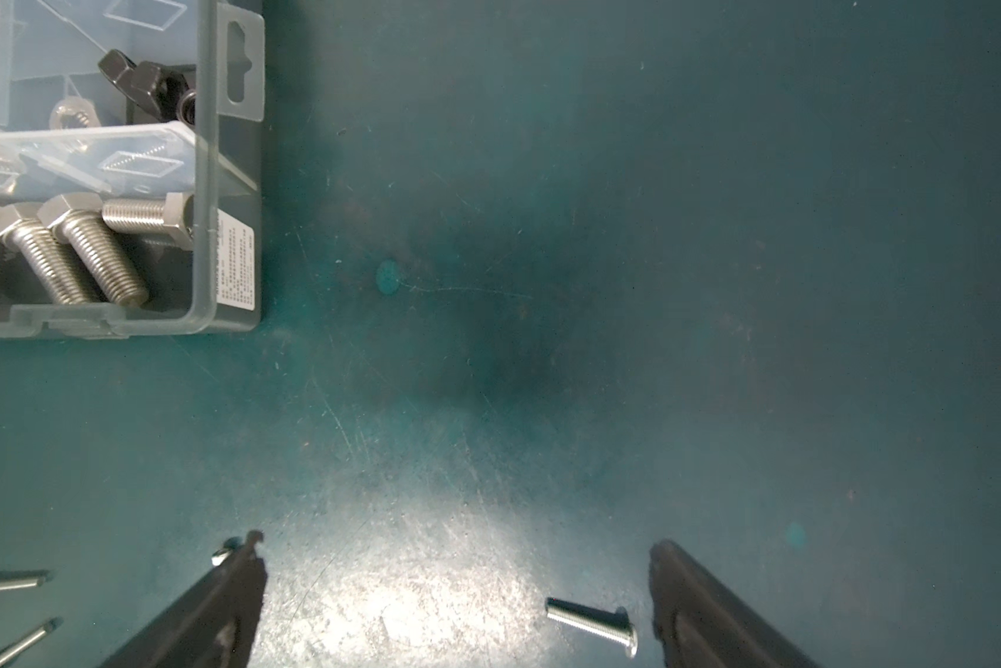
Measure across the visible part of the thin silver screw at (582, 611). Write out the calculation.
Actual size ≈ 3.9 cm
Edge pixels: (552, 597), (637, 638)
Size in the image = √((637 − 552)² + (638 − 597)²) = 94 px
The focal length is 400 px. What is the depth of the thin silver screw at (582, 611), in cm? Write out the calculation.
Depth = focal length × actual size / size in the image = 400 × 3.9 / 94 = 16.6 cm
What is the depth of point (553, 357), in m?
0.185
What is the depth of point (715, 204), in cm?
18.6
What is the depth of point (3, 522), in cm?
19.6
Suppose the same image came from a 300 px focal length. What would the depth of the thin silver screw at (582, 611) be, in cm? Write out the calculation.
Depth = focal length × actual size / size in the image = 300 × 3.9 / 94 = 12.4 cm
